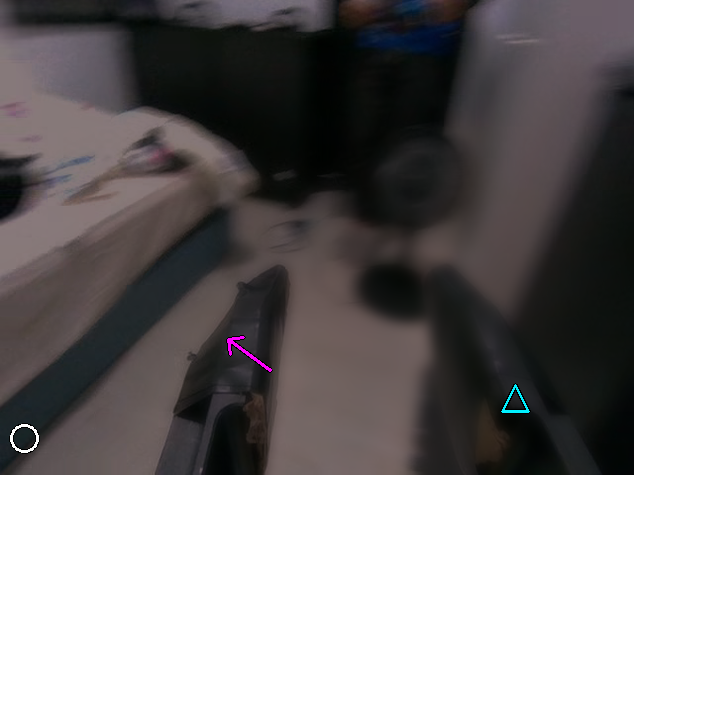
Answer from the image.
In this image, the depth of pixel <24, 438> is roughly 923mm.
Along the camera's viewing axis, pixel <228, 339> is 73mm out.
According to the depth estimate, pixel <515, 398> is 63mm from the camera.
